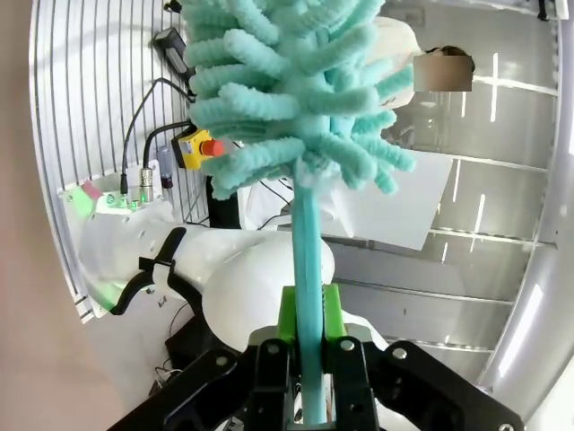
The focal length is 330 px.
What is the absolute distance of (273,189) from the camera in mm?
848

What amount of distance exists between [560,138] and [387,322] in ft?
7.52

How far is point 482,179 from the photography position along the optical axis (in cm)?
223.0

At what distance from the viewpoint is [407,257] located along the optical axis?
269.6 cm

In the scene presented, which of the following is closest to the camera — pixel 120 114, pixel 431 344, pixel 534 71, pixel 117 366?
pixel 120 114

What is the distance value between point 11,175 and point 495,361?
3.53 meters

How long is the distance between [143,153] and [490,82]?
2505 mm

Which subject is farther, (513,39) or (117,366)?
(513,39)

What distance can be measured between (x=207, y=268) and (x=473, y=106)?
2493 millimetres

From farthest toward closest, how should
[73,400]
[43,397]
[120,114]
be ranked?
1. [120,114]
2. [73,400]
3. [43,397]

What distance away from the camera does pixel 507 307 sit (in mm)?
2378

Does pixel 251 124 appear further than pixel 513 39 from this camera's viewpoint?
No

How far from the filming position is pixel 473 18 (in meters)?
1.94

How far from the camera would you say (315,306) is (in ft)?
0.37

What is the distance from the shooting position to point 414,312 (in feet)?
9.19

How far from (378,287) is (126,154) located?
2.72m

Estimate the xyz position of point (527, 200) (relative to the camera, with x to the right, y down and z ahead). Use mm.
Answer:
(1908, -156, 2094)

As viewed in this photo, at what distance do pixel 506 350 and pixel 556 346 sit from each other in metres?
0.88

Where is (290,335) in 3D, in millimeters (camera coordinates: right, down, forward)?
(1, 41, 111)

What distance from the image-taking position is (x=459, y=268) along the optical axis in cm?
250.7

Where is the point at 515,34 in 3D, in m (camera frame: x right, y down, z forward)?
(1.796, -1.466, 1.812)

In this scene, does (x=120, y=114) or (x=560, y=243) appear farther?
(x=560, y=243)

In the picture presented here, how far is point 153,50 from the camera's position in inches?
22.15
